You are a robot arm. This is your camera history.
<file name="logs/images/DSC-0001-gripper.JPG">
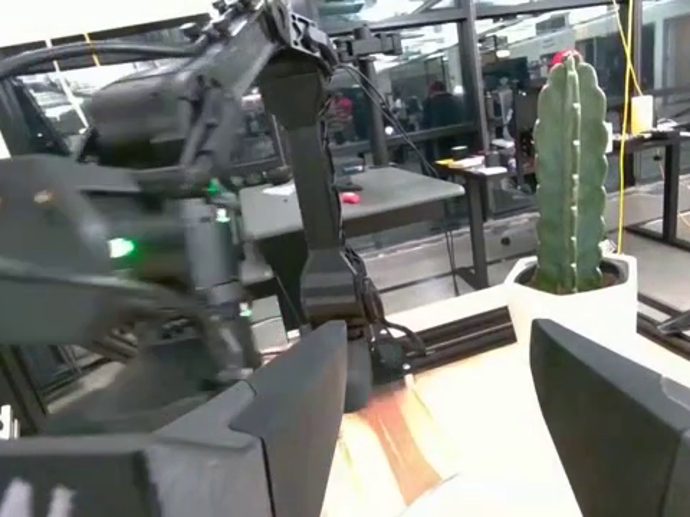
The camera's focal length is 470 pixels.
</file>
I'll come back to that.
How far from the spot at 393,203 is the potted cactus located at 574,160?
0.687 metres.
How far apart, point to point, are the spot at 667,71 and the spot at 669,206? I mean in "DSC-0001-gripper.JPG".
1.663 metres.
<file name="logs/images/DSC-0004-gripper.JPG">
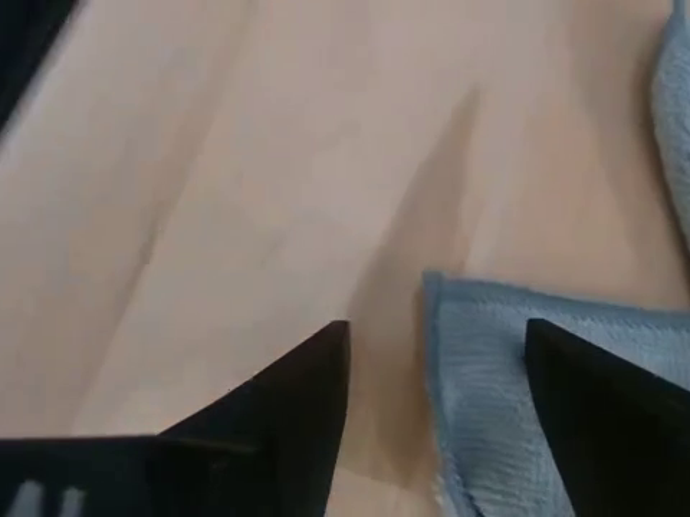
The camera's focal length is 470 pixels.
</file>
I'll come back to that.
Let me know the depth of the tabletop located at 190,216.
0.132 metres.
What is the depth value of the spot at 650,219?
0.127 metres.
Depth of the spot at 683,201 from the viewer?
0.124 metres.
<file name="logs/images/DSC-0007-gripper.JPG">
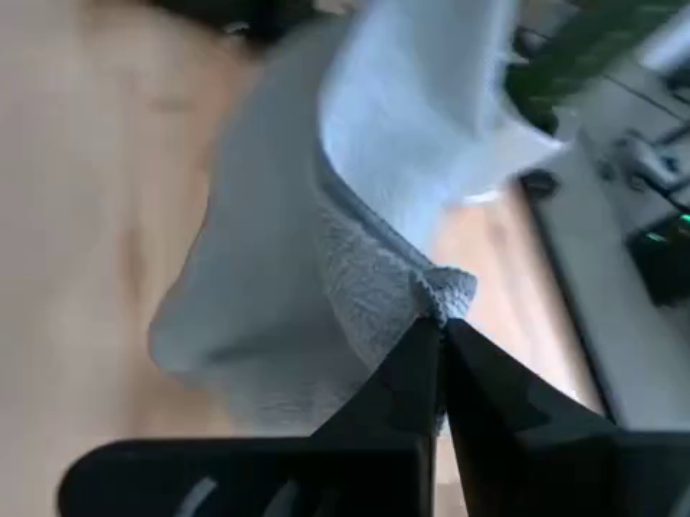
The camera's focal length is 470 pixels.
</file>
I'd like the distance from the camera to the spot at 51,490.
0.272 metres.
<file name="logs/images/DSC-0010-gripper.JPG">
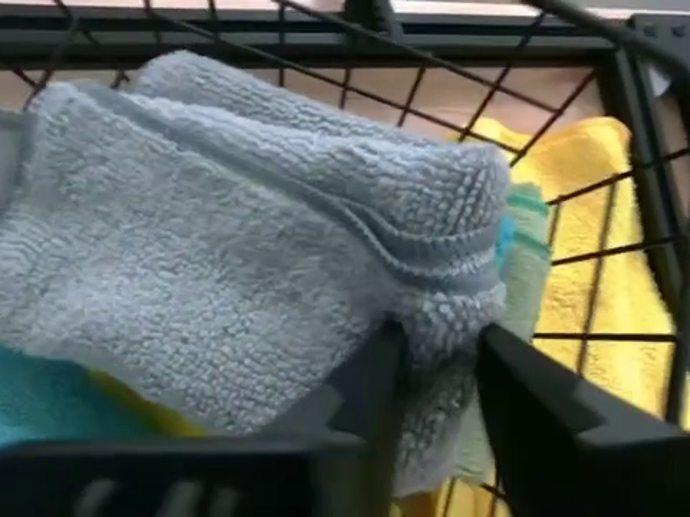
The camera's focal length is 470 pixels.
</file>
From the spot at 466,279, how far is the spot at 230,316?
0.056 metres.
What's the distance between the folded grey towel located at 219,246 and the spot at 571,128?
0.214 metres.
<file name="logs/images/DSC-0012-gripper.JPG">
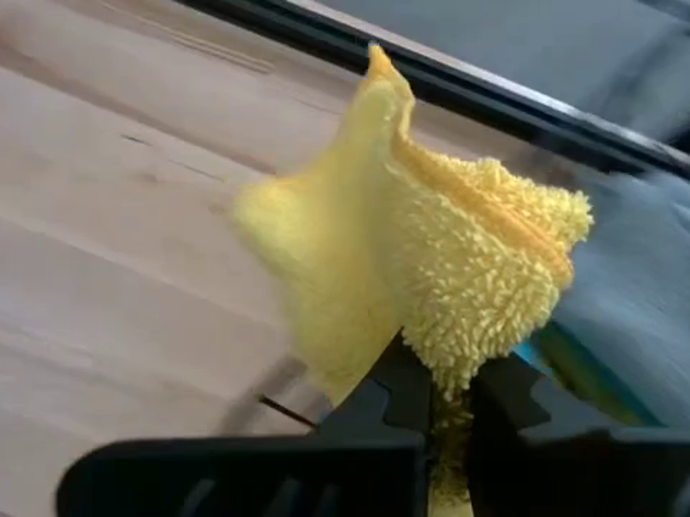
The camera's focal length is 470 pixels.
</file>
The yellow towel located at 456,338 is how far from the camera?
0.081 metres.
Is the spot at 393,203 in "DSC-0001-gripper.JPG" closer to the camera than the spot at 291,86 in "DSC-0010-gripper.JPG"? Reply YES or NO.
NO.
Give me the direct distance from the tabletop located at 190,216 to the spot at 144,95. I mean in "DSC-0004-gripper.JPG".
0.041 metres.
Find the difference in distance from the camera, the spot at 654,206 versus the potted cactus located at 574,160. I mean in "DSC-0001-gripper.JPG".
3.106 metres.
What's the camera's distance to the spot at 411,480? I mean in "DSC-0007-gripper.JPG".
0.035 metres.
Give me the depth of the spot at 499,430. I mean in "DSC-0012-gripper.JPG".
0.062 metres.
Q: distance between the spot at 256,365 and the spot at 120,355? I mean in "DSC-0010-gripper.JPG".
0.032 metres.
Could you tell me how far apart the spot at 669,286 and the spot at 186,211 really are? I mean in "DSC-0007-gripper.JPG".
3.013 metres.
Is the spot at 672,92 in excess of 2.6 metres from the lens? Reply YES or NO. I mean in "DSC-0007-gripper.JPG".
YES.
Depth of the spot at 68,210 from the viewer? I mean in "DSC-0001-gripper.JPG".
0.212 metres.
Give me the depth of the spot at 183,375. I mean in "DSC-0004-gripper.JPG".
0.121 metres.
